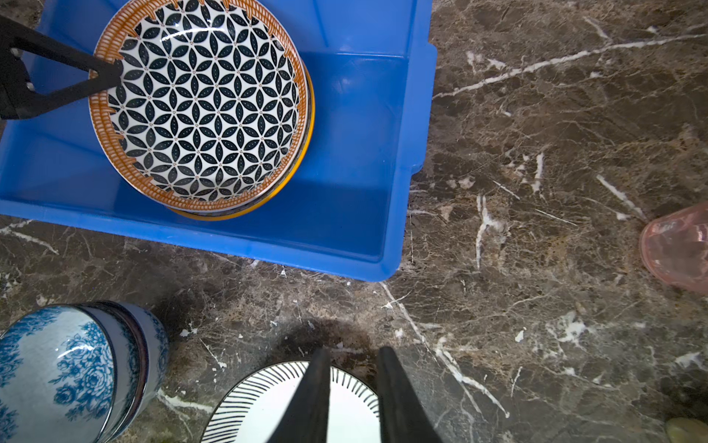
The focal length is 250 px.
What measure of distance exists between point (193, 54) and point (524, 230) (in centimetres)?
37.2

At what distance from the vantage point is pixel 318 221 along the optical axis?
271 mm

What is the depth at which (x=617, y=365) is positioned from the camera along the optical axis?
22.4cm

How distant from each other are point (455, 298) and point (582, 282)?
0.385 feet

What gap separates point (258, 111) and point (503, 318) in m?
0.314

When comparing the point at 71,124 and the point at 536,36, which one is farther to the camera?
the point at 536,36

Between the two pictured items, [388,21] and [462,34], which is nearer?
[388,21]

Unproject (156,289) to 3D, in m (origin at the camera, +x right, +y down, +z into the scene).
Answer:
(-0.232, 0.075, 0.293)

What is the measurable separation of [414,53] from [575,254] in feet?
0.754

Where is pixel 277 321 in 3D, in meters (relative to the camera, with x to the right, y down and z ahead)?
(-0.083, 0.101, 0.269)

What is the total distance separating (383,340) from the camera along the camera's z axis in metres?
0.253

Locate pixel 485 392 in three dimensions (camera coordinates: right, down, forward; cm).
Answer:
(12.3, 15.0, 23.5)

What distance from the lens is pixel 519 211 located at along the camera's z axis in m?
0.251

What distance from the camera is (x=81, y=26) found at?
0.826 feet

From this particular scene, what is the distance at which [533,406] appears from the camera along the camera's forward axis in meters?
0.229

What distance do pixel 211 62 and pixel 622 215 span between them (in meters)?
0.430

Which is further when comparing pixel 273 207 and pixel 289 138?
pixel 273 207

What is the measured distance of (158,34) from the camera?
0.793 ft

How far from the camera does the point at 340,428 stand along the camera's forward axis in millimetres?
234

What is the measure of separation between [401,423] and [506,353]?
232 millimetres

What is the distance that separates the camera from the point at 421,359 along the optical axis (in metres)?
0.246
